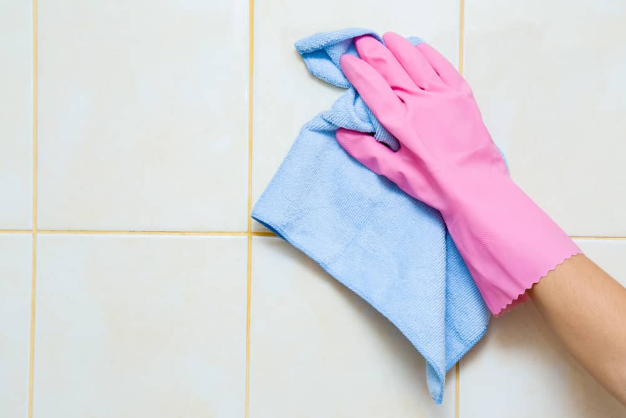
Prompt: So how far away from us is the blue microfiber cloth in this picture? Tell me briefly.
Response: The depth is 62.8 cm.

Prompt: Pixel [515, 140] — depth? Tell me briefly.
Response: About 65.4 cm.

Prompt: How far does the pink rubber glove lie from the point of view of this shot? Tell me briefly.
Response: 59.1 cm or so.

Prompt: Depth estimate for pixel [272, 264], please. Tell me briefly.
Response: Depth: 65.2 cm.

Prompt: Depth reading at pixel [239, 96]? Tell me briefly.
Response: About 65.5 cm.

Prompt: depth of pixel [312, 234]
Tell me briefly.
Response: It's about 62.6 cm away.

